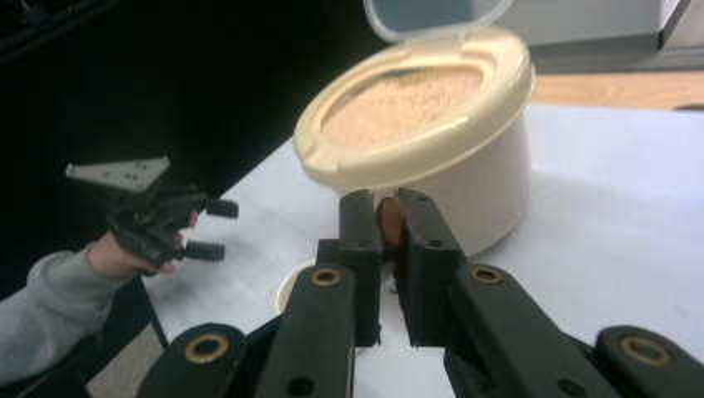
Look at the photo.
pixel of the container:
[432, 141]
